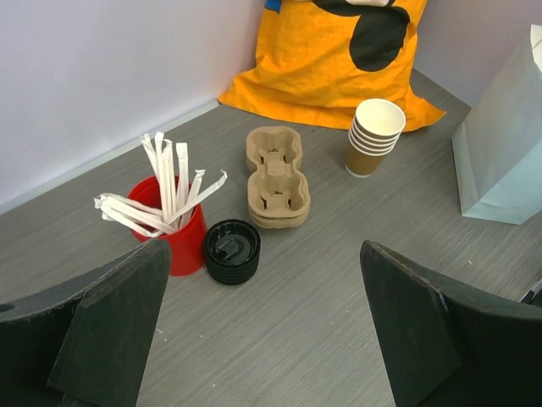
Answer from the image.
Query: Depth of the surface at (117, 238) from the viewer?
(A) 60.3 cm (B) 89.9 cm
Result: (A) 60.3 cm
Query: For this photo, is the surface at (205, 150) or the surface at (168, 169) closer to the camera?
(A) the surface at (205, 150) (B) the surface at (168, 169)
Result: (B) the surface at (168, 169)
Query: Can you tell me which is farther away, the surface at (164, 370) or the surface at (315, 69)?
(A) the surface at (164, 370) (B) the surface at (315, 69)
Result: (B) the surface at (315, 69)
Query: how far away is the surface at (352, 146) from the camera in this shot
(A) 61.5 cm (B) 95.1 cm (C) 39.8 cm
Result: (A) 61.5 cm
